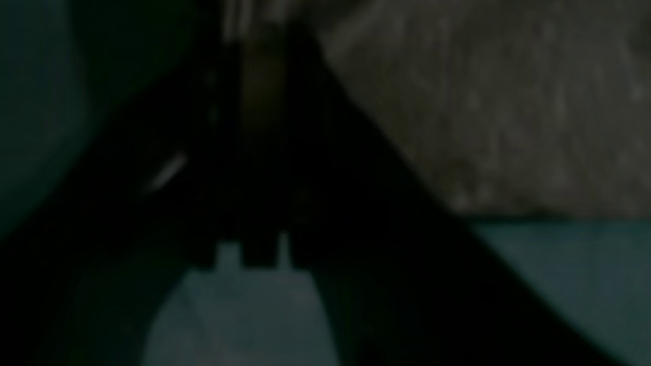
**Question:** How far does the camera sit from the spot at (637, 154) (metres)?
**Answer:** 0.147 m or so.

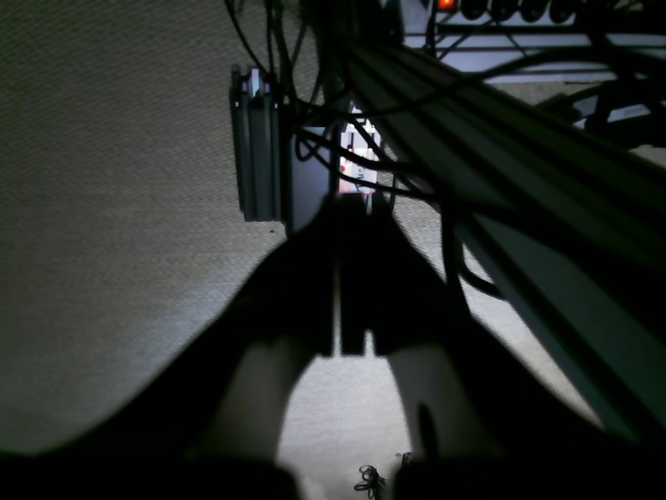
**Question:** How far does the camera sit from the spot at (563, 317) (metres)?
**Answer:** 0.139 m or so.

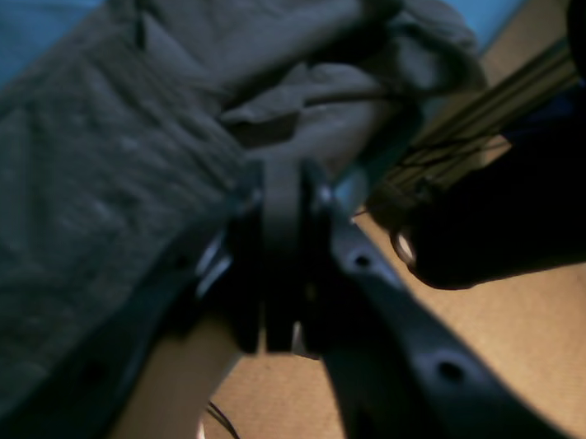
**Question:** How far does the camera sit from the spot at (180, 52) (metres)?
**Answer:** 0.254 m or so.

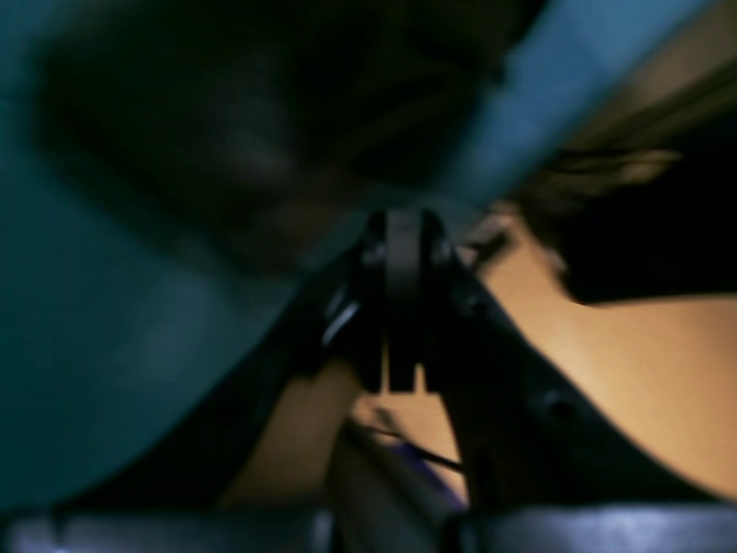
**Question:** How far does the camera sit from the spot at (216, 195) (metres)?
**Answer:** 0.195 m or so.

